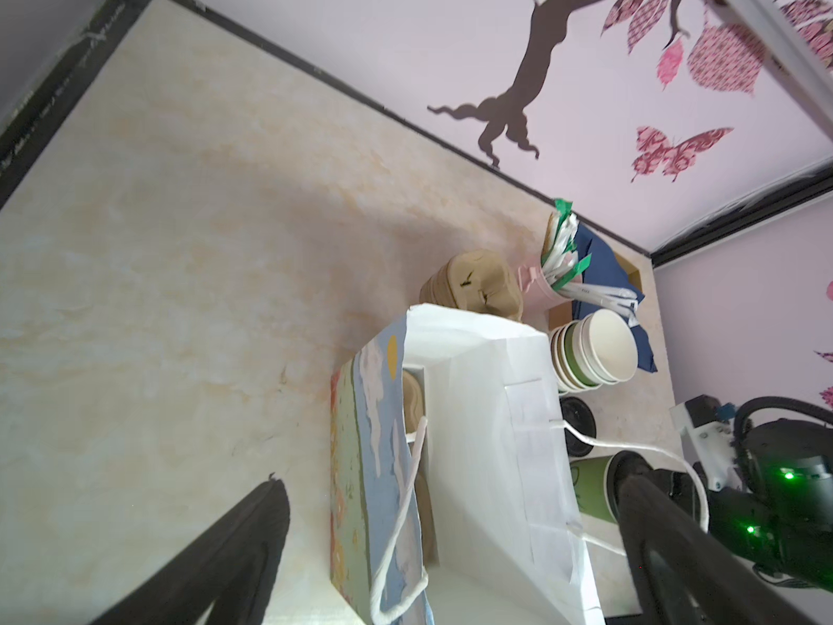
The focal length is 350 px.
Prompt: Which way should the end effector shift to line up with the paper bag @ (509, 577), left or right? Format: JSON
Response: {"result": "right"}

Prompt: Find the gripper-frame vertical offset from the pointing axis to the paper bag @ (509, 577). I need it in millimeters. A rough figure will do. Format: JSON Count down as positive.
Response: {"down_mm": 246}

Prompt: How far into the scene is the paper bag @ (509, 577), counting from the camera (millimeters)? A rough figure will do. Format: JSON
Response: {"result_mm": 304}

